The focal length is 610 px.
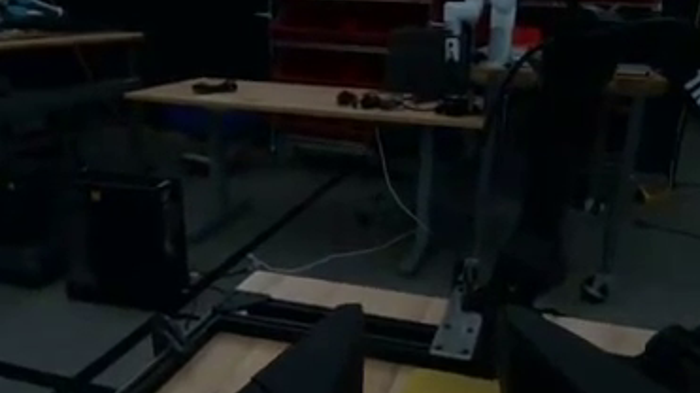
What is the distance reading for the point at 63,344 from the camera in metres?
2.27

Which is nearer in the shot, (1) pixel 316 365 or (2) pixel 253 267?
(1) pixel 316 365

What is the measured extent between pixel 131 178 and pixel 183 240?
329 millimetres

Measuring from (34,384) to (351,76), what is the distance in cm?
257.0

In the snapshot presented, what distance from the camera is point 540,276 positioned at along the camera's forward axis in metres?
0.64

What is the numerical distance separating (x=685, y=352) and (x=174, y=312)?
222.1 centimetres

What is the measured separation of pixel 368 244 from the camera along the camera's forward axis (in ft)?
10.04

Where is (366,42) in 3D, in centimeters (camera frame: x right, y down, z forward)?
(10.8, -93.7, 380.2)

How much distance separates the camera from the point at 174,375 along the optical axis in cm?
71.0

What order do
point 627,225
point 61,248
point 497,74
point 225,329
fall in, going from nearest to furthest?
1. point 225,329
2. point 497,74
3. point 61,248
4. point 627,225

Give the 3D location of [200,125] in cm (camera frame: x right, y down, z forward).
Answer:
(-95.8, -45.1, 402.3)

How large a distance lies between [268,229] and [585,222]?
1732mm

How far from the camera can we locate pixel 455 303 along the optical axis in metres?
0.81

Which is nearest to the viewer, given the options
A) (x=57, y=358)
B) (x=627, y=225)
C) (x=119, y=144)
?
(x=57, y=358)

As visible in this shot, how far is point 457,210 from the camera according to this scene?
121.95 inches

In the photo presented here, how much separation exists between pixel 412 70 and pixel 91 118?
1967 mm

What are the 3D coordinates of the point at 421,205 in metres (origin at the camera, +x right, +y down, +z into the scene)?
(0.345, 0.044, 2.924)

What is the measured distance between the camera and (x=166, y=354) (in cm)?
71.7

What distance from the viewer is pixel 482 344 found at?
718mm

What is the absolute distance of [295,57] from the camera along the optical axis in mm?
4022

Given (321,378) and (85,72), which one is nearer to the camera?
(321,378)

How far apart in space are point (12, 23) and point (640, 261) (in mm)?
3748

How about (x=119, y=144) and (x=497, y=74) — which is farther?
(x=119, y=144)
